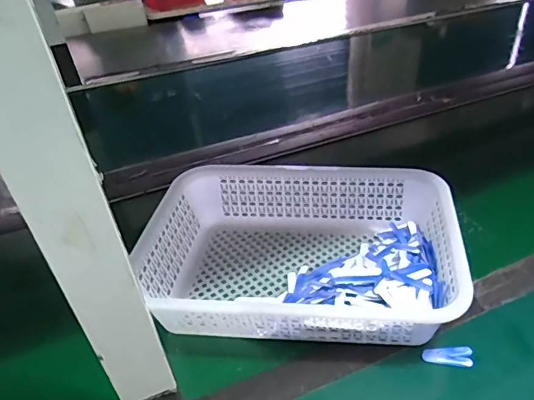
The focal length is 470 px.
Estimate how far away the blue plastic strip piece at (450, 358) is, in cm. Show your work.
Edge pixels: (421, 355), (472, 355)
Real span ≈ 5.4 cm
Span in the image = 472 - 421 = 51 px
Distance from the camera = focal length * real span / span in the image = 470 * 5.4 / 51 = 49.8 cm
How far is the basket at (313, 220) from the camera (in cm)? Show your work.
Edge pixels: (130, 253), (470, 267)
Real span ≈ 41.2 cm
Span in the image = sqrt((470 - 130)^2 + (267 - 253)^2) = 340 px
Distance from the camera = focal length * real span / span in the image = 470 * 41.2 / 340 = 57.0 cm
